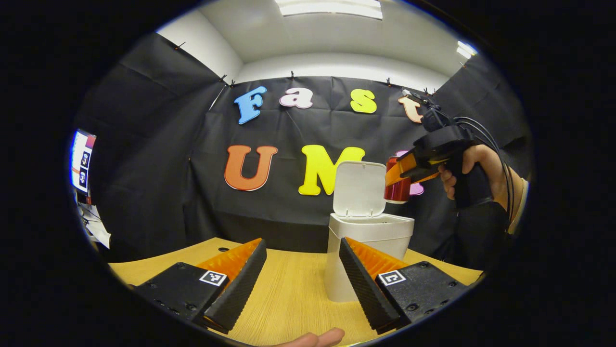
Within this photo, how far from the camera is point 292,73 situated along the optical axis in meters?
0.931

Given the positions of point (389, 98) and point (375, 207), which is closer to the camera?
point (375, 207)

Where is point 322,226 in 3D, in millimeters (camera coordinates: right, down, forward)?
(79, 281, 722)

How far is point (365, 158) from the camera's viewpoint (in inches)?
31.20

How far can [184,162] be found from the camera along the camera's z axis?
65.4 centimetres

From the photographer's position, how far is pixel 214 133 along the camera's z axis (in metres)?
0.779

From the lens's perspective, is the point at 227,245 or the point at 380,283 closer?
the point at 380,283

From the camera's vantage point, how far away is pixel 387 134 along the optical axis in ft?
2.693

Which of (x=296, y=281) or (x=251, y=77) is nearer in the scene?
(x=296, y=281)

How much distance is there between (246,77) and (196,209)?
1.190 metres

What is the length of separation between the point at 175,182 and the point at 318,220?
79.5 centimetres

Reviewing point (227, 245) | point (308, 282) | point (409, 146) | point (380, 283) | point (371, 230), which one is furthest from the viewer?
point (409, 146)

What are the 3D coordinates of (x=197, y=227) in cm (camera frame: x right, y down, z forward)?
(-61.8, 32.7, 66.3)

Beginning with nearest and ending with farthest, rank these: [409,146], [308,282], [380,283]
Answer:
[380,283] < [308,282] < [409,146]

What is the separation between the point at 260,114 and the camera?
0.871 meters

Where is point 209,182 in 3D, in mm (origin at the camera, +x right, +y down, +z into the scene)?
(-529, 35, 712)

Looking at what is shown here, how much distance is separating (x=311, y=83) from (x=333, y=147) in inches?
24.31

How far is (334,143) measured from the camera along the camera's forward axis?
81.7 centimetres

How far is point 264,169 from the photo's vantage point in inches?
31.09

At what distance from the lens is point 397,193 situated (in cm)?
24.7

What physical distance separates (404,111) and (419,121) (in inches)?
5.32

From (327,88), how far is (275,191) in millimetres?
852

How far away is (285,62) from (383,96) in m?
1.224
